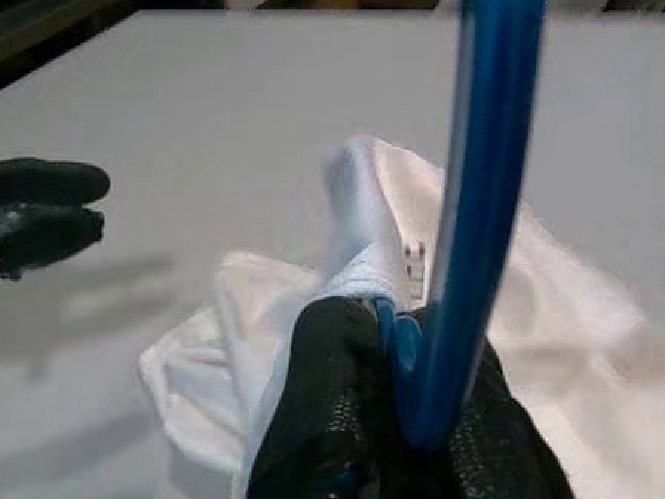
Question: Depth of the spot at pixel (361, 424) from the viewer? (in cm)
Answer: Approximately 6.0 cm.

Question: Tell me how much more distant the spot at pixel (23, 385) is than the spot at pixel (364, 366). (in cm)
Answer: Approximately 21.7 cm.

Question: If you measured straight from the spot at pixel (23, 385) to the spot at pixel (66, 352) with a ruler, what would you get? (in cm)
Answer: Approximately 2.4 cm.

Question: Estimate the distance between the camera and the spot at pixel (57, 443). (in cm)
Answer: Approximately 25.7 cm.

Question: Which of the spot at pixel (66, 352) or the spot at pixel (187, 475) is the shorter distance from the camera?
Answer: The spot at pixel (187, 475).

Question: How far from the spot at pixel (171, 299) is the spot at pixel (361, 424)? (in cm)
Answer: Approximately 27.4 cm.

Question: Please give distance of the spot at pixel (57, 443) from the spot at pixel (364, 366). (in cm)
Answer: Approximately 23.7 cm.

